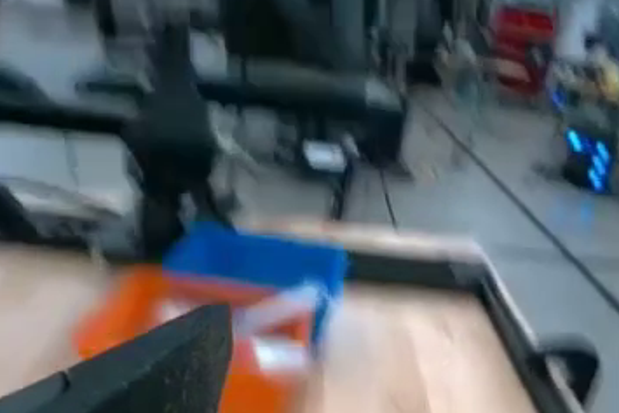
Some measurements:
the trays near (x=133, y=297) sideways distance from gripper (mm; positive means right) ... -213
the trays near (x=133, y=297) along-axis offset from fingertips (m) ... 0.31
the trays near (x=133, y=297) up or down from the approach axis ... down
